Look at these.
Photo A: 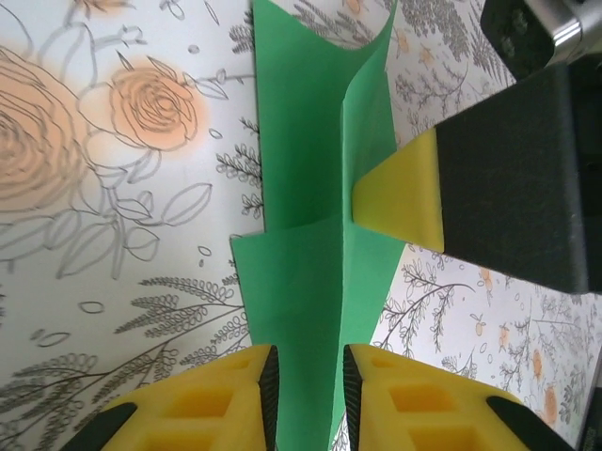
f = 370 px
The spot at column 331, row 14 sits 183 mm from the camera.
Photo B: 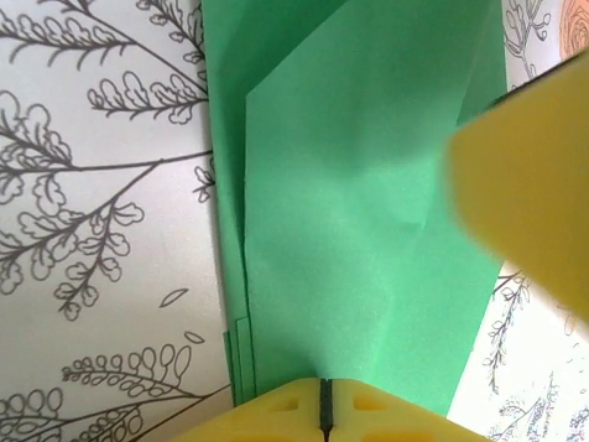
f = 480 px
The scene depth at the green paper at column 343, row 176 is 92 mm.
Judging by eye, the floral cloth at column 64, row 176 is 67 mm from the camera.
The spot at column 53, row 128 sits 66 mm from the camera.
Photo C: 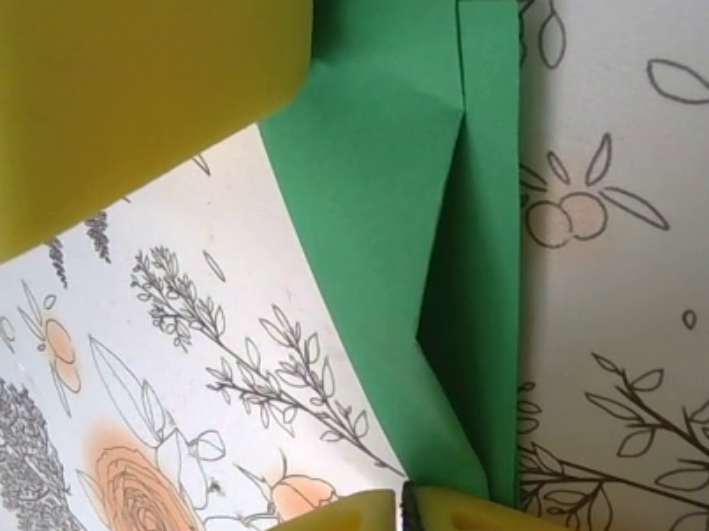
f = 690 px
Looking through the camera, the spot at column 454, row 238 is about 75 mm away.
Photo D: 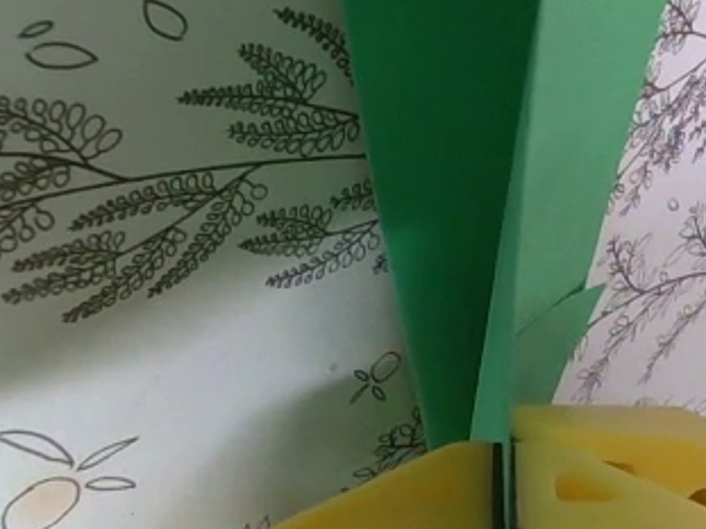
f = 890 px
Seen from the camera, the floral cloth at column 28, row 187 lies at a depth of 88 mm.
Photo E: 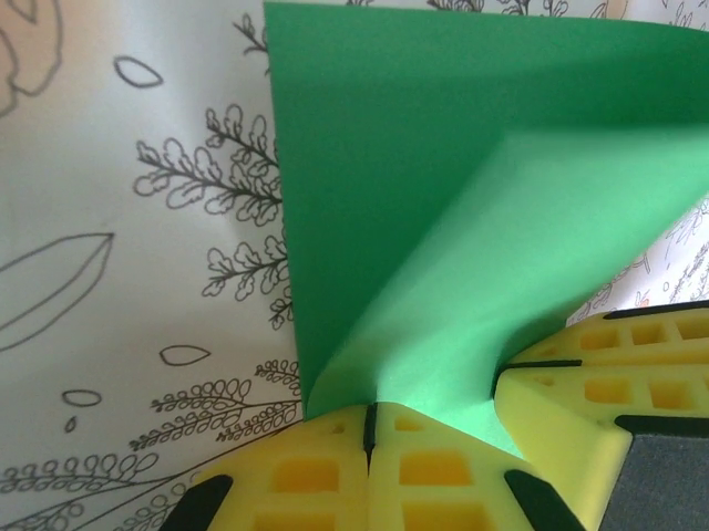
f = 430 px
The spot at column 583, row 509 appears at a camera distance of 99 mm.
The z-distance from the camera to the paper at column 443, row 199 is 79 mm.
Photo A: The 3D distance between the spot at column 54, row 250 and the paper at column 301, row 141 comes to 94 mm.
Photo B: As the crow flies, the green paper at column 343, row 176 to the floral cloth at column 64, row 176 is 48 mm.
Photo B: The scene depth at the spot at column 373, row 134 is 97 mm.
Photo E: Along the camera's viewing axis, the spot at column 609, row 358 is 112 mm out.
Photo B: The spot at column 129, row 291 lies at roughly 73 mm from the camera.
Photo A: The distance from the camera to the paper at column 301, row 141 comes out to 148 mm.
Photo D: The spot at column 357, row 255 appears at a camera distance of 124 mm.
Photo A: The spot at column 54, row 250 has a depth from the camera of 88 mm.
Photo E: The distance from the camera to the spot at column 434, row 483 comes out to 72 mm.
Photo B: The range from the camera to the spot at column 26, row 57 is 64 mm.
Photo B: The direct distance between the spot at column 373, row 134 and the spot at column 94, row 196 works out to 54 mm.
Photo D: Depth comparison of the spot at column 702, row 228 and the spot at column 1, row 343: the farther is the spot at column 702, row 228.
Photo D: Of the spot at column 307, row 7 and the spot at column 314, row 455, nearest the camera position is the spot at column 307, row 7.
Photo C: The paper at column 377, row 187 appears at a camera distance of 79 mm.
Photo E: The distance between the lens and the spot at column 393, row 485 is 60 mm.
